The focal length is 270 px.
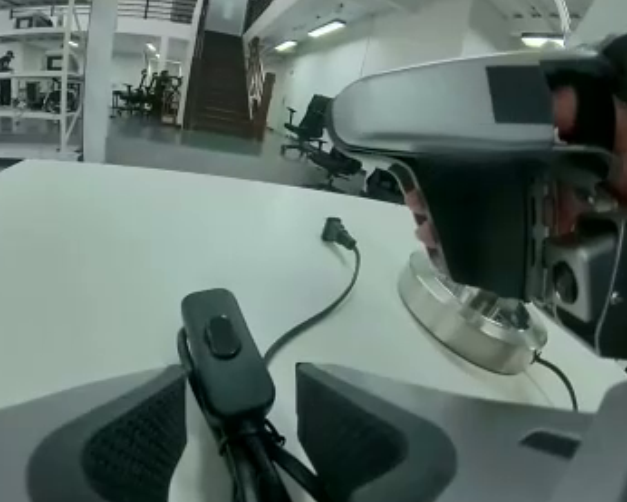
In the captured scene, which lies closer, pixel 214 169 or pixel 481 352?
pixel 481 352

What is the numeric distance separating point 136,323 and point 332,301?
0.147 metres

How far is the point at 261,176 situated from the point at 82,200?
10.257 ft

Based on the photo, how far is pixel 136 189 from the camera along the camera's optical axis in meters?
0.292

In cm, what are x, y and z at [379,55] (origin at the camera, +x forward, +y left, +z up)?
(350.5, -108.6, 275.4)

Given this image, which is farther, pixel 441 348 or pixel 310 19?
pixel 310 19

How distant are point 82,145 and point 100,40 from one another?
1.188 metres

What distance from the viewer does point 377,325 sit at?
0.712 ft

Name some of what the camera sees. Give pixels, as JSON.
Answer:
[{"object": "black inline switch", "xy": [221, 352]}]

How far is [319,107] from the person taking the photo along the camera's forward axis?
4049 millimetres

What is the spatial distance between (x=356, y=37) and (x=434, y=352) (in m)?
5.074

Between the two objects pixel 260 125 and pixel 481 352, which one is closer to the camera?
pixel 481 352

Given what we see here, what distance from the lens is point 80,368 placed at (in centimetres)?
10.5

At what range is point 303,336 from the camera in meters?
0.183

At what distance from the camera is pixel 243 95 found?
493.4cm

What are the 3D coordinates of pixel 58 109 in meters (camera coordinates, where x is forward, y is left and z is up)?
(1.688, 2.357, 1.386)

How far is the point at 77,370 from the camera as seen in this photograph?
10.3 cm

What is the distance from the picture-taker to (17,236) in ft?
0.495
